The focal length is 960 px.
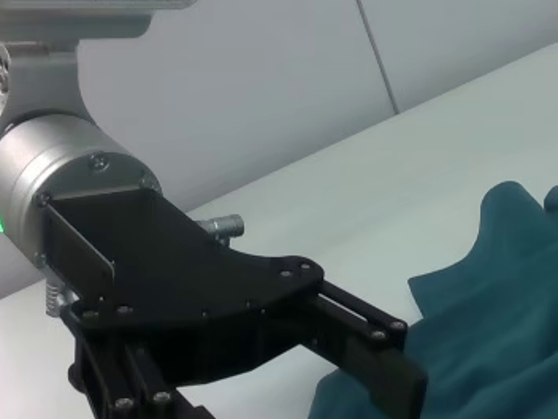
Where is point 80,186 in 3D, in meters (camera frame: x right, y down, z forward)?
(-0.076, -0.009, 0.381)

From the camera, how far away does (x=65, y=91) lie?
409mm

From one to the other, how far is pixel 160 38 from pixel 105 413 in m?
0.556

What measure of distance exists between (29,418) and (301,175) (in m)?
0.308

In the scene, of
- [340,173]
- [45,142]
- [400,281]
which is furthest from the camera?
[340,173]

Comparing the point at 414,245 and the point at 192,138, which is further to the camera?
the point at 192,138

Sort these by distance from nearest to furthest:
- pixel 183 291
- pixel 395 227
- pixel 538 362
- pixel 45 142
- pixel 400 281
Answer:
1. pixel 183 291
2. pixel 45 142
3. pixel 538 362
4. pixel 400 281
5. pixel 395 227

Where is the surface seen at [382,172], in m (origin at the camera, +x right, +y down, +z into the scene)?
(0.080, -0.029, 0.740)

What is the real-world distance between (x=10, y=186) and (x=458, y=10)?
1.850 ft

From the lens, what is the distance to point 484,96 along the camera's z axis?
0.805 meters

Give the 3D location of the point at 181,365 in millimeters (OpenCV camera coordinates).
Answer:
(-30, 49, 305)

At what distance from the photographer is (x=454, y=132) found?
2.481 ft

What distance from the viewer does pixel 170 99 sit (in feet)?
2.666

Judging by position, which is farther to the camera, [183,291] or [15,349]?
[15,349]

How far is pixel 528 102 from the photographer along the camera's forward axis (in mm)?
751

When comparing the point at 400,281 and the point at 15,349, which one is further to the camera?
the point at 15,349

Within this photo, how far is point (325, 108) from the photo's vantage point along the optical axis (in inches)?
33.62

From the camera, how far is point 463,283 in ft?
1.732

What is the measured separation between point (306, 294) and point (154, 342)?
5.4cm

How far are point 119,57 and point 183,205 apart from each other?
0.445 ft

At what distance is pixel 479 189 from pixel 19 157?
35.1 centimetres

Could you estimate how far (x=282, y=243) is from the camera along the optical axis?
69.2 centimetres

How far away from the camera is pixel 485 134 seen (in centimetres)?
72.8
